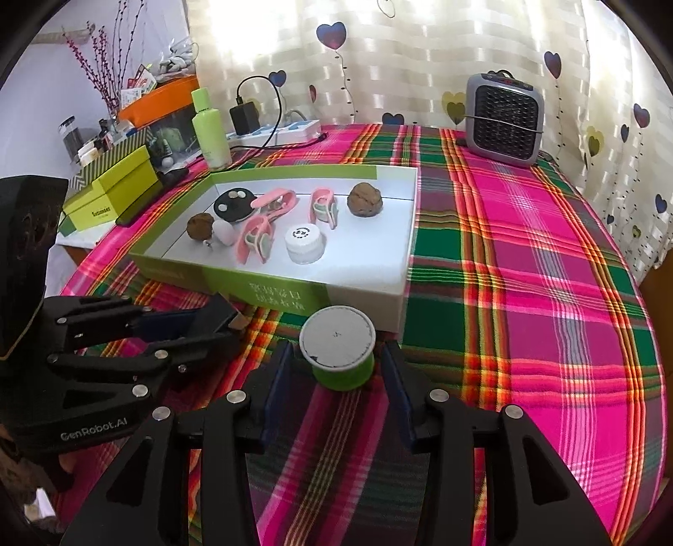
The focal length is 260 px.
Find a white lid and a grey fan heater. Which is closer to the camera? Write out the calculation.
White lid: pixel (337, 338), depth ≈ 11.3 cm
Grey fan heater: pixel (503, 107), depth ≈ 23.1 cm
Comparison: 11.3 < 23.1
Closer to the camera: white lid
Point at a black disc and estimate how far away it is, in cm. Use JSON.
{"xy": [232, 207], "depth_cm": 24.2}
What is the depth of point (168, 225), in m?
0.231
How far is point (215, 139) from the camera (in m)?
0.348
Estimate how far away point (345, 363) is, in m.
0.105
